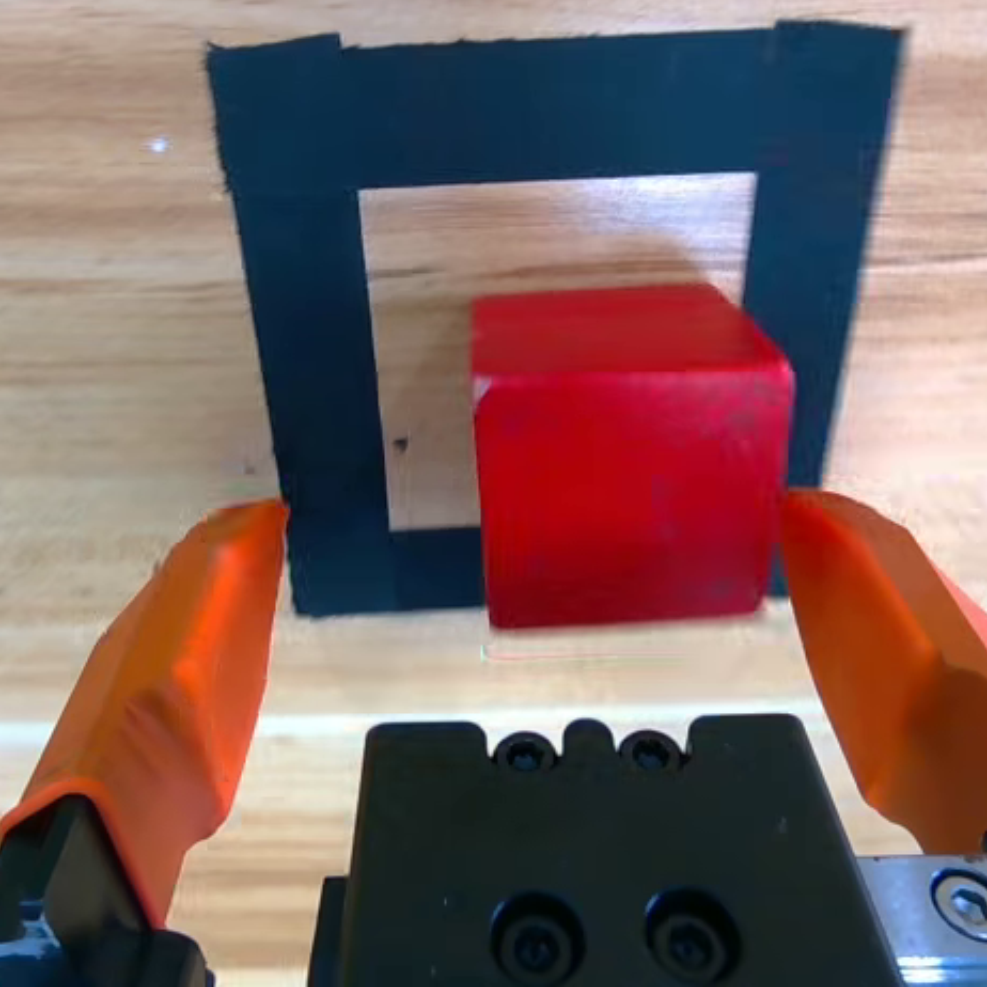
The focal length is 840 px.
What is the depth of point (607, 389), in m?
0.104
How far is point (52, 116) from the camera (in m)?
0.126
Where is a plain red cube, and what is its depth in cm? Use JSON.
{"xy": [635, 409], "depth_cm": 10.5}
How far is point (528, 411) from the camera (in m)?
0.105
